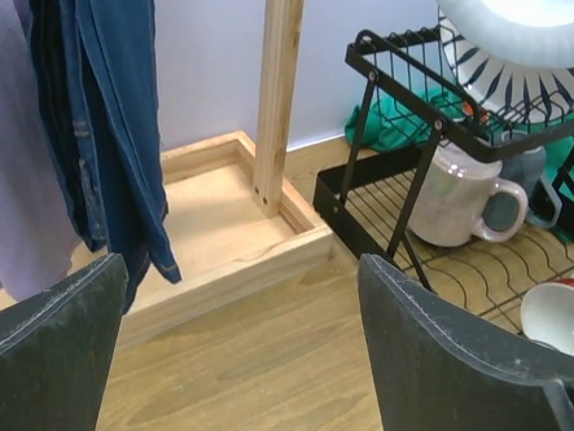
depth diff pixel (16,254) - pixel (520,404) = 34.0 cm
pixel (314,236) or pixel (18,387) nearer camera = pixel (18,387)
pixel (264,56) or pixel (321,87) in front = pixel (264,56)
